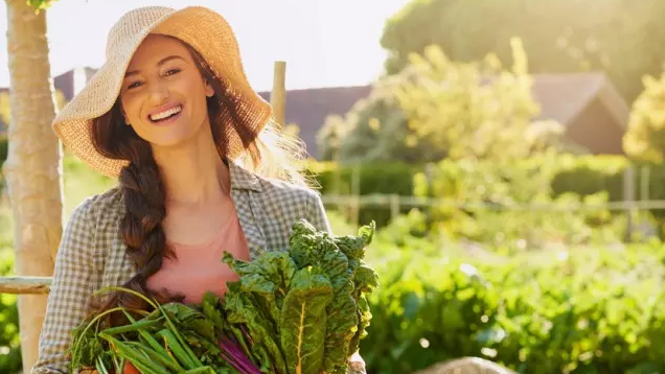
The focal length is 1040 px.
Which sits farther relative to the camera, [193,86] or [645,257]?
[645,257]

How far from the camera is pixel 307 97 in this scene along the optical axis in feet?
103

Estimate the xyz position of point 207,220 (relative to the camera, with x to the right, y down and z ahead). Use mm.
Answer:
(-308, 84, 2545)

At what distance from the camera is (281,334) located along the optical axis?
2.03 meters

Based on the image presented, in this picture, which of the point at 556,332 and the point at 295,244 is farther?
the point at 556,332

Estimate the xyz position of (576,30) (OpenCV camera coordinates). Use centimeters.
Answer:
(882, -565, 3791)

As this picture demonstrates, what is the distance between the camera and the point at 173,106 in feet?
8.06

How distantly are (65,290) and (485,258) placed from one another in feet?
21.2

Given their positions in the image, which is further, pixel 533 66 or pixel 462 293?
pixel 533 66

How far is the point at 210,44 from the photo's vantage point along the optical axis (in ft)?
8.60

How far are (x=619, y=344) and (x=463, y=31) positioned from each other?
35.2m

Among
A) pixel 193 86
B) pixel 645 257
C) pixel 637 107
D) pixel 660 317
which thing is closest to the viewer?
pixel 193 86

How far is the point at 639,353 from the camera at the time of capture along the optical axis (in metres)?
5.13

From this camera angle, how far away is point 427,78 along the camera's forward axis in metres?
20.9

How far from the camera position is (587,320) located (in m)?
5.28

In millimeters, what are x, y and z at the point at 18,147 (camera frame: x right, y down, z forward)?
(-921, -115, 3011)

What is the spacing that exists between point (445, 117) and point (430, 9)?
22.8 meters

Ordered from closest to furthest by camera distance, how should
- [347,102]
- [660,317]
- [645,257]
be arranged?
1. [660,317]
2. [645,257]
3. [347,102]

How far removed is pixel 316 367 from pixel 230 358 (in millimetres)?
174

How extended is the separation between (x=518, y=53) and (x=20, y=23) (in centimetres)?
1936

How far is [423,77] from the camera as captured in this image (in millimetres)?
21045

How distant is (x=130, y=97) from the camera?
96.8 inches

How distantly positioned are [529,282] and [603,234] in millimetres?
7497
